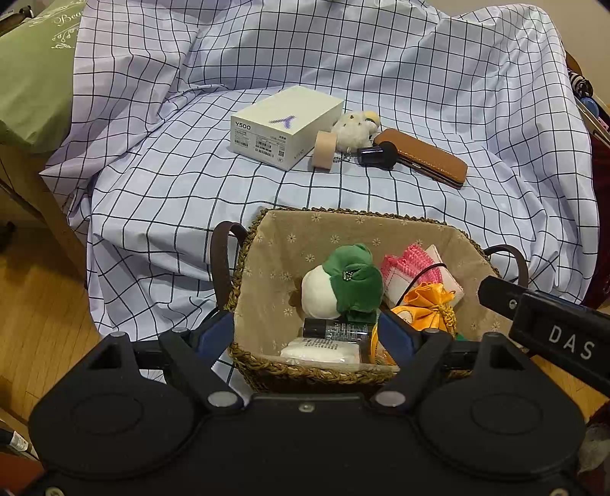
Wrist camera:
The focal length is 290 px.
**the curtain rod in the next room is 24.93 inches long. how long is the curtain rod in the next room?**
24.93 inches

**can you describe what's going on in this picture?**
a black gripper is reaching toward a woven basket that holds a few soft and packaged items. the basket sits on a white cloth with a dark grid pattern, and a few more things, including a pale box, lie behind it. there's some wooden flooring visible at the sides.

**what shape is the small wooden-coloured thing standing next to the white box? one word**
cylinder

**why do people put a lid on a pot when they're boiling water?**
it keeps the heat in so the water boils faster.

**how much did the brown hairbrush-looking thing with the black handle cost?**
i can't tell what it cost from a photo.

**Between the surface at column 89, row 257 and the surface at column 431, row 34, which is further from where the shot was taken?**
The surface at column 431, row 34

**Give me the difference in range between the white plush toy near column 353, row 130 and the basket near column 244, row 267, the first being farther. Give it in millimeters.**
155 mm

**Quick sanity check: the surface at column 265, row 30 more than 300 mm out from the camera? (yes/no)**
Yes

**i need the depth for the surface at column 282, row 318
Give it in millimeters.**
268 mm

